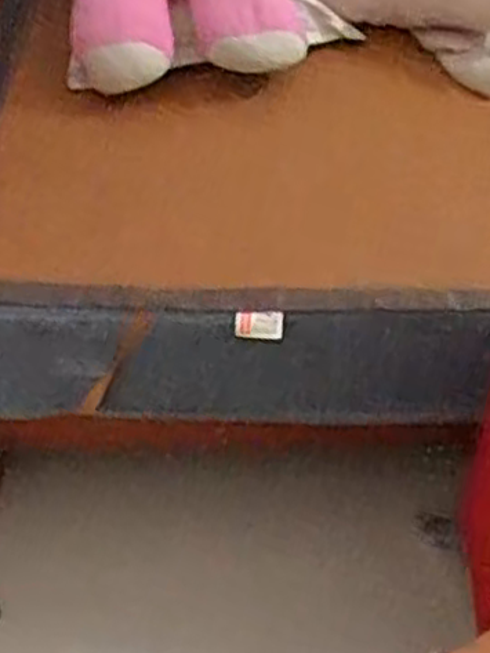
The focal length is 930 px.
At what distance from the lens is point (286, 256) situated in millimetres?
1472

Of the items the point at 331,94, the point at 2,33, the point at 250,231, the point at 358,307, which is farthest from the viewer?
the point at 250,231

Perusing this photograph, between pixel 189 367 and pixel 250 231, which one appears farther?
pixel 250 231

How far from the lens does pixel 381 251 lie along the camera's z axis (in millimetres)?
1476

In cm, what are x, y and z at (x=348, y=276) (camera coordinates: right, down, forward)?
(16.5, -8.0, 150.6)

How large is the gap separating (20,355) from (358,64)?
24.32 inches

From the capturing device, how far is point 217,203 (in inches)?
55.37

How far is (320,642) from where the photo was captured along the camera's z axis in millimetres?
1595

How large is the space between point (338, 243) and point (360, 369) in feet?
1.314

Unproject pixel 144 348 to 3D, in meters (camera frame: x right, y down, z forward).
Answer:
(-0.119, 0.026, 1.097)

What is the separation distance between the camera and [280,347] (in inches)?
42.17

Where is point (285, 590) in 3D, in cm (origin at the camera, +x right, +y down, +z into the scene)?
(6.3, 42.1, 153.3)

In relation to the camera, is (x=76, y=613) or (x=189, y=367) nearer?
(x=189, y=367)

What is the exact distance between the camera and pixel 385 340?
104.8 centimetres

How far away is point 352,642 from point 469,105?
88.3cm

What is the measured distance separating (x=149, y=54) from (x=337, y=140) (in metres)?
0.296

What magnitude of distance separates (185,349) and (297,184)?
402 mm

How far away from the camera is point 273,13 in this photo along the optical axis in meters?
1.288

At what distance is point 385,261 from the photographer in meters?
1.489

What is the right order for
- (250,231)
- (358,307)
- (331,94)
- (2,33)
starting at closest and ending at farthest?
(358,307) < (2,33) < (331,94) < (250,231)

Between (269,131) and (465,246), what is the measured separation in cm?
36.6

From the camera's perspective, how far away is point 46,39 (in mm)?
1228

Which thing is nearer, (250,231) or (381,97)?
(381,97)
